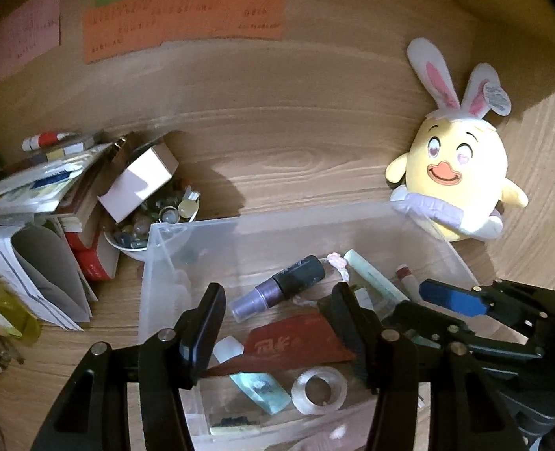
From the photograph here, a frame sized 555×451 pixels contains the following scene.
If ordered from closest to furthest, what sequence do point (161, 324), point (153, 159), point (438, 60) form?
point (161, 324) < point (153, 159) < point (438, 60)

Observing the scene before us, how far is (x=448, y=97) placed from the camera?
23.3 centimetres

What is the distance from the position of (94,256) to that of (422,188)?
1.249ft

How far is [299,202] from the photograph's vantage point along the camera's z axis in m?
0.35

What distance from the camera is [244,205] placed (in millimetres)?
325

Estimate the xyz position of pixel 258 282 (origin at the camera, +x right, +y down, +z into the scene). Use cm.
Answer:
(-1.9, 5.7, 23.6)

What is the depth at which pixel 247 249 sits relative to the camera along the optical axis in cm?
21.6

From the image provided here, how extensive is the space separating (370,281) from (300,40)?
265 millimetres

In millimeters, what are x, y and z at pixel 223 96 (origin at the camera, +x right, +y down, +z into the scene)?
(-57, -136, 226)

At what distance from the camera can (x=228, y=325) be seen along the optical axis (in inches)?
7.90

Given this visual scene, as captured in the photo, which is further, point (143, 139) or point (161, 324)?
point (143, 139)

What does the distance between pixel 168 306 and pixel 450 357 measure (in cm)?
17.7

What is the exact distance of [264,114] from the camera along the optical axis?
0.25m

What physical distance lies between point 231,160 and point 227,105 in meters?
0.07

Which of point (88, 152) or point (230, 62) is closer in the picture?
point (88, 152)

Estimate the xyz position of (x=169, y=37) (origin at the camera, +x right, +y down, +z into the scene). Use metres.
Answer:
(-0.105, -0.182, 0.164)

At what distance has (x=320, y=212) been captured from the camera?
0.676 feet

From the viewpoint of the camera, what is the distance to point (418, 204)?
0.838 feet

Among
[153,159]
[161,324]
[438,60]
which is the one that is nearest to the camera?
[161,324]

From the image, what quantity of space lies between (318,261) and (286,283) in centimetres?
3.6

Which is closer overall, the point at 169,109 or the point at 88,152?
the point at 88,152

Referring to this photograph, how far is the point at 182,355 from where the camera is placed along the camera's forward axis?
6.9cm

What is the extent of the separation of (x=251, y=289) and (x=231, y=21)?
0.884 ft
